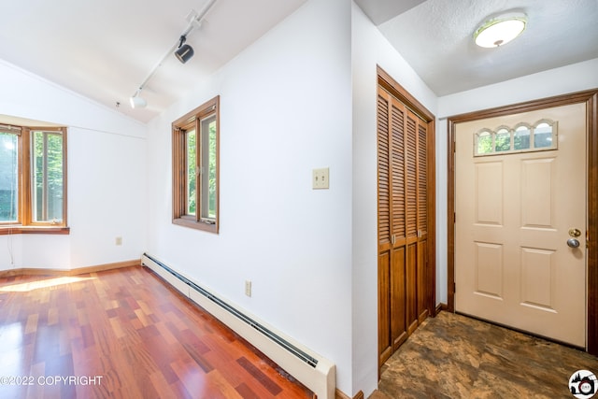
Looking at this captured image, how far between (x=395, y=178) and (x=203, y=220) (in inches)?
83.8

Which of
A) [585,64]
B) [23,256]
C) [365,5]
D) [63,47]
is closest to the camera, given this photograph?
[365,5]

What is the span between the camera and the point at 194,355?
5.52ft

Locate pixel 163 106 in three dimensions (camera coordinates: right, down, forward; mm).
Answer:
(-1883, -1294, 3318)

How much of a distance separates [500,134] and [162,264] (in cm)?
418

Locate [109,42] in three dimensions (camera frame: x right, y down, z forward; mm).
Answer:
(-1681, -1395, 2129)

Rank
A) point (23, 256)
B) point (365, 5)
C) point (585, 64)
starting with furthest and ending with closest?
point (23, 256)
point (585, 64)
point (365, 5)

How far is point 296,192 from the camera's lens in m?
1.53

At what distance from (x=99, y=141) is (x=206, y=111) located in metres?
2.25

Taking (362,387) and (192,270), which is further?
(192,270)

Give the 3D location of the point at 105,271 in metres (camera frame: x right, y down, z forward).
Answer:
(-2.90, 1.07, 3.58)

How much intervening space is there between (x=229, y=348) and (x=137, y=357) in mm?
610

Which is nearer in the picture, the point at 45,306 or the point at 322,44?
the point at 322,44

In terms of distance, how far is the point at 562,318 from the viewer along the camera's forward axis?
192cm

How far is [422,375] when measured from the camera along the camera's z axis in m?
1.55

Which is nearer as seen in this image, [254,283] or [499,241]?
[254,283]

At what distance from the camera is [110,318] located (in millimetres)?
2184

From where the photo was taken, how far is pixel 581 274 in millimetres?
1858

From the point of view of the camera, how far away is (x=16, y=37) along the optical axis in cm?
227

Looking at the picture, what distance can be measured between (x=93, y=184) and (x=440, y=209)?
4.65 metres

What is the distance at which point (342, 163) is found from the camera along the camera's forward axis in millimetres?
1287

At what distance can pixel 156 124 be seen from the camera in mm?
3684

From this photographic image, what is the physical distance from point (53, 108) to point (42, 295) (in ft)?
7.92
